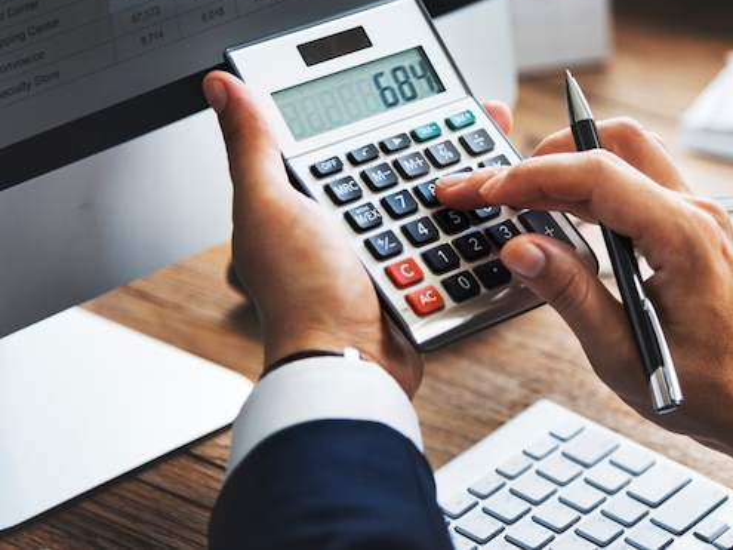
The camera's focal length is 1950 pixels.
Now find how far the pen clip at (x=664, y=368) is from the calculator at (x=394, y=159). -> Around 0.158 metres
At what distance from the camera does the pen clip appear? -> Around 0.754 metres
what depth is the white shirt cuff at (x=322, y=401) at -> Around 0.731 metres
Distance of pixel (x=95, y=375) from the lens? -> Around 0.918 metres
